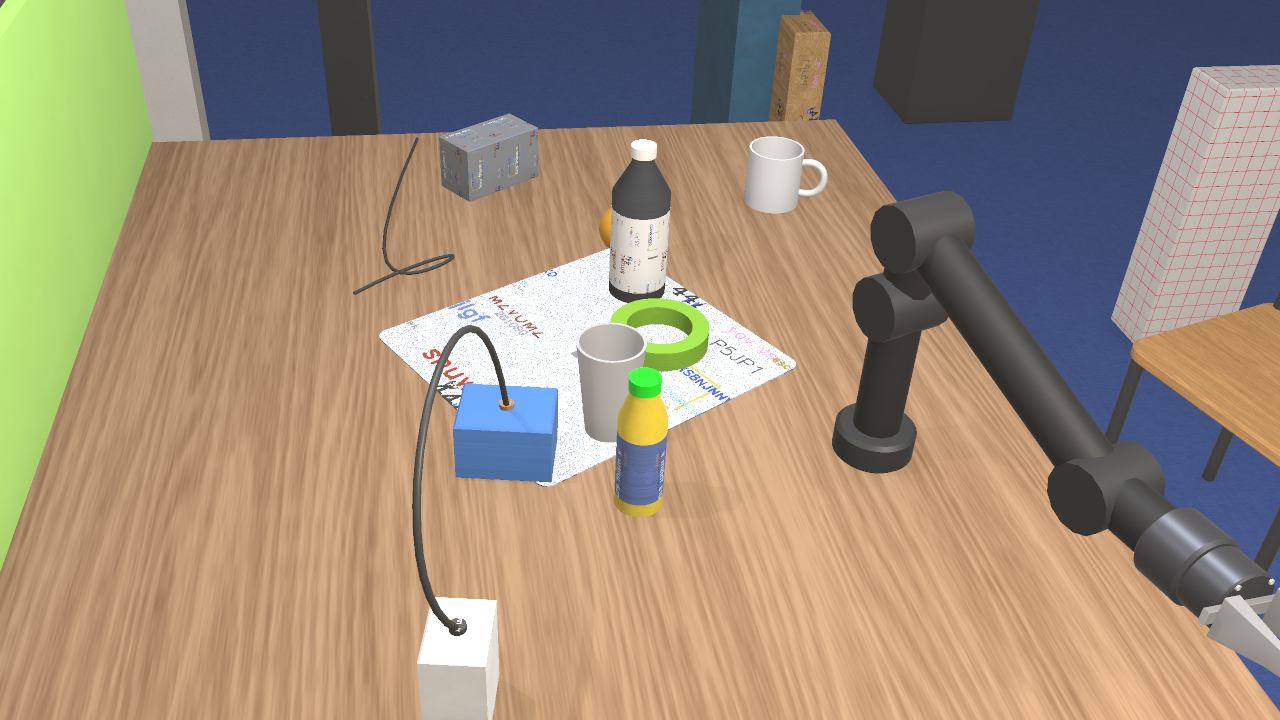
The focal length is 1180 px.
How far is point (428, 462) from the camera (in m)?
1.183
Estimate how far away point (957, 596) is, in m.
1.066
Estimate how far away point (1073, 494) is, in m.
0.980
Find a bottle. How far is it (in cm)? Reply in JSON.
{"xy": [639, 228], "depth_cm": 137.7}
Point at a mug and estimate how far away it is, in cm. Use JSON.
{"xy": [778, 175], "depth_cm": 161.4}
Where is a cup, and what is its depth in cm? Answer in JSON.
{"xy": [607, 375], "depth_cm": 115.9}
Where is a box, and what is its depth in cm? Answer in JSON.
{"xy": [489, 156], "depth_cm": 162.2}
